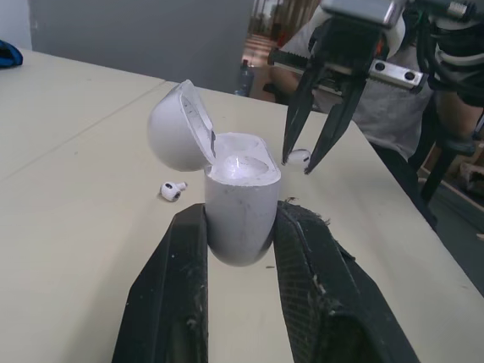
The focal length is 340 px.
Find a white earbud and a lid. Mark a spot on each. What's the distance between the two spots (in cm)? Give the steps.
White earbud: pixel (171, 189), depth: about 28.3 cm
Lid: pixel (180, 126), depth: about 8.5 cm
Difference in the image plane: about 3.3 cm
Depth difference = 28.3 - 8.5 = 19.8 cm
Straight-line distance = sqrt(difference in the image plane^2 + depth difference^2) = sqrt(3.3^2 + 19.8^2) = 20.1 cm
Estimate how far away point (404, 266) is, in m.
0.267
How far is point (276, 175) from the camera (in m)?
0.086
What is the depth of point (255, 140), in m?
0.100
